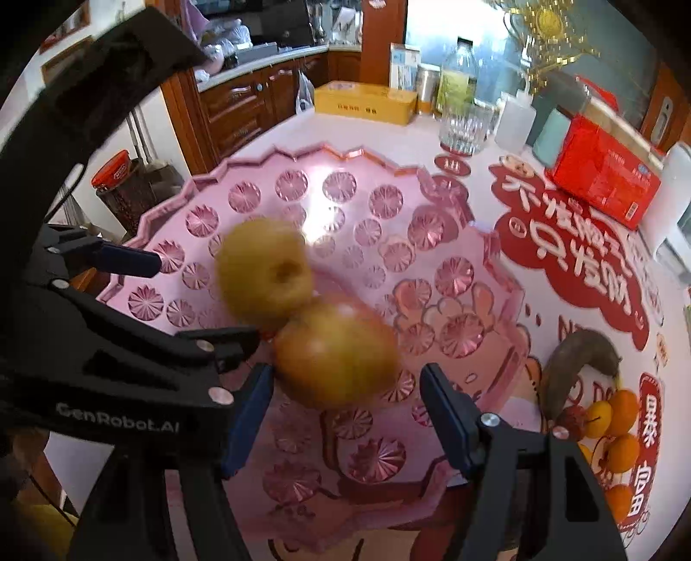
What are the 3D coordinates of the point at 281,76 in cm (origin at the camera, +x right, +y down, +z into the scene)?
(-38.2, -130.3, 111.4)

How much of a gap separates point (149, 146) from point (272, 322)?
135.2 cm

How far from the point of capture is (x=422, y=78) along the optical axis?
369mm

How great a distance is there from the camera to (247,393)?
8.8 cm

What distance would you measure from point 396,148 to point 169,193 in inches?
48.07

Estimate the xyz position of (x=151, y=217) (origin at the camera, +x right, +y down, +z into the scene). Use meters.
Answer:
(-0.164, -0.067, 0.170)

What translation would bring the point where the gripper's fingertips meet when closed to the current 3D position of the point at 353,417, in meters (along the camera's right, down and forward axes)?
(0.003, 0.033, 0.012)

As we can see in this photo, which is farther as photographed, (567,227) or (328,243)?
(567,227)

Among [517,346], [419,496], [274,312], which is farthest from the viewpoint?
[274,312]

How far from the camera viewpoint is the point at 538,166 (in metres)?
0.365

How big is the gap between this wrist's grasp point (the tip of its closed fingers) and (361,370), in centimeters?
2.1

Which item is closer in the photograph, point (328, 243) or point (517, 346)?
point (517, 346)

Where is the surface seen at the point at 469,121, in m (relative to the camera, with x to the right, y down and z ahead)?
(0.191, -0.272, 0.310)

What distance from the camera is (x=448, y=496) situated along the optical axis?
13.0 centimetres

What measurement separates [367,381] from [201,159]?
117.9cm

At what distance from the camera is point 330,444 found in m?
0.129

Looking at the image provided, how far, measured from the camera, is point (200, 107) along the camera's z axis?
2.396ft

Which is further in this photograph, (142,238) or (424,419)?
(142,238)

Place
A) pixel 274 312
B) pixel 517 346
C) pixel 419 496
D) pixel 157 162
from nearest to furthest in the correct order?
pixel 419 496, pixel 517 346, pixel 274 312, pixel 157 162

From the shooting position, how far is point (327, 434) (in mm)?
136

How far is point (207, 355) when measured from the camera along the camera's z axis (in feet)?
0.266

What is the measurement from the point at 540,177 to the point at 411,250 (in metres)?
0.378

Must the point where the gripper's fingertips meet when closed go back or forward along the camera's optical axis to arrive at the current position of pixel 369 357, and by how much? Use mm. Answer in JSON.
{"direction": "back", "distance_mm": 19}

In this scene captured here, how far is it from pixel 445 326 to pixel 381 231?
0.309ft

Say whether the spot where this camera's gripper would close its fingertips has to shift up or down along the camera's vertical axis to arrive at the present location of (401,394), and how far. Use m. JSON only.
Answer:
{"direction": "down", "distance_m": 0.019}

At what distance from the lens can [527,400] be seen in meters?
0.162

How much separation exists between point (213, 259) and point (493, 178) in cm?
37.7
